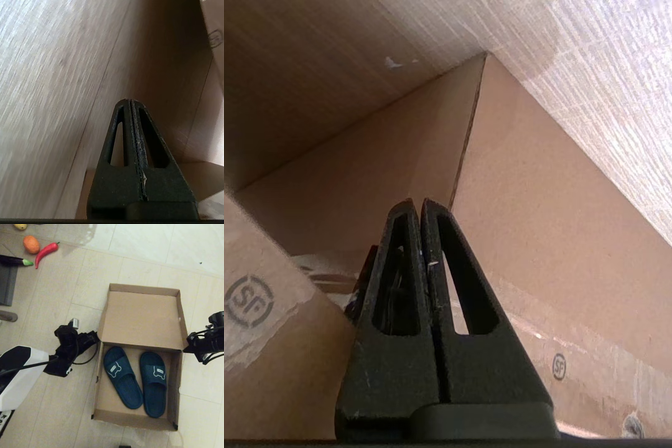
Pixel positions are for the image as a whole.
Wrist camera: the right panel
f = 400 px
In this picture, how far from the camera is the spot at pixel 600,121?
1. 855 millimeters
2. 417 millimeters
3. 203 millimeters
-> 3
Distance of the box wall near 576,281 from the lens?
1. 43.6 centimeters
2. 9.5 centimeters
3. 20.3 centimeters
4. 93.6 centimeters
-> 3
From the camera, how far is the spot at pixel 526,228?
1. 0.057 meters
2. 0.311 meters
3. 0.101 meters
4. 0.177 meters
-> 4
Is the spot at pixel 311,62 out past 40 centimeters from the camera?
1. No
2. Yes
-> 1
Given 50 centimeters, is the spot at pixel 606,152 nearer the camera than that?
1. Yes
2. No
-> 1
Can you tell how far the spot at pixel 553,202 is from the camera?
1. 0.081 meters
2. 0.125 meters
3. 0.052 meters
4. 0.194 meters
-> 4
